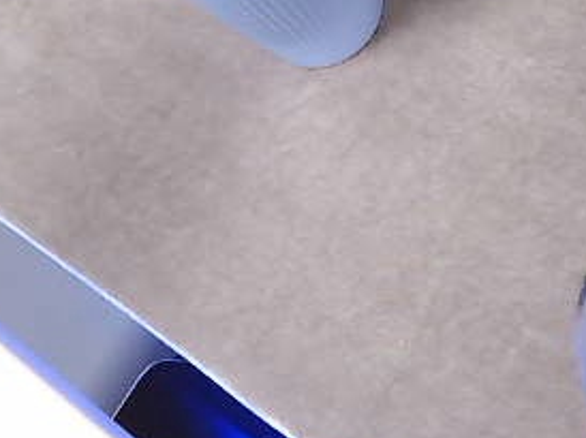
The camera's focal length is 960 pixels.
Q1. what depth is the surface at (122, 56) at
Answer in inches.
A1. 17.4 in

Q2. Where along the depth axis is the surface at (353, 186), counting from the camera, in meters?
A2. 0.391 m

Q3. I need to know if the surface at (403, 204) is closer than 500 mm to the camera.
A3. yes

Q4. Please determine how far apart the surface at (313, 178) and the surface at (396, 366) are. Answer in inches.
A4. 3.2 in

